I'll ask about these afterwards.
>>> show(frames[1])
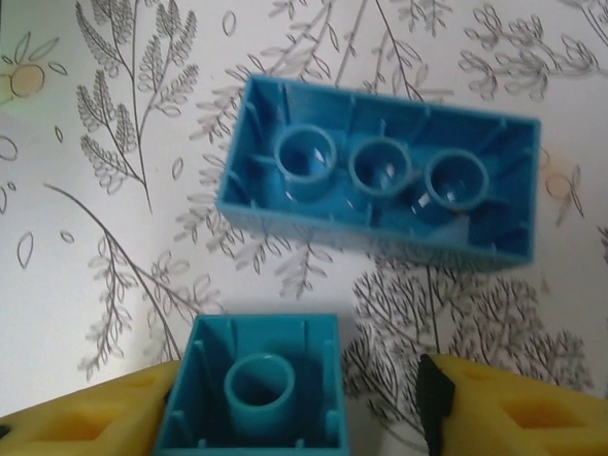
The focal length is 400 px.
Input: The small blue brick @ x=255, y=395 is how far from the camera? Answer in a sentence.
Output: I'd estimate 0.085 m.
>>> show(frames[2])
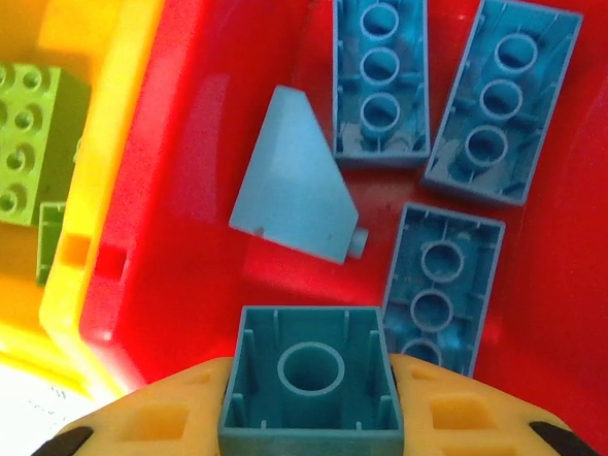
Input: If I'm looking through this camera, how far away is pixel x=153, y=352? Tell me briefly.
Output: 0.102 m.
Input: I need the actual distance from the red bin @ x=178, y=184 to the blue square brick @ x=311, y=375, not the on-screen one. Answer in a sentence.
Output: That's roughly 0.053 m.
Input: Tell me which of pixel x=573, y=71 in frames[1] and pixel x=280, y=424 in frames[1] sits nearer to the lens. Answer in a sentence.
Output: It's pixel x=280, y=424 in frames[1].
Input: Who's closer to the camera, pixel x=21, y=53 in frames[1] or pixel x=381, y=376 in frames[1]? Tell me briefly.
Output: Pixel x=381, y=376 in frames[1], I think.
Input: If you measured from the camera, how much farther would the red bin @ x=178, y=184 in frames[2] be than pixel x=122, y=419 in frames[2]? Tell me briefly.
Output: About 0.030 m.
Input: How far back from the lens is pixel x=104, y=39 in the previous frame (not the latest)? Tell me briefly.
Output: Looks like 0.119 m.
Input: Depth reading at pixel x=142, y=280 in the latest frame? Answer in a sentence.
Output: It's about 0.090 m away.
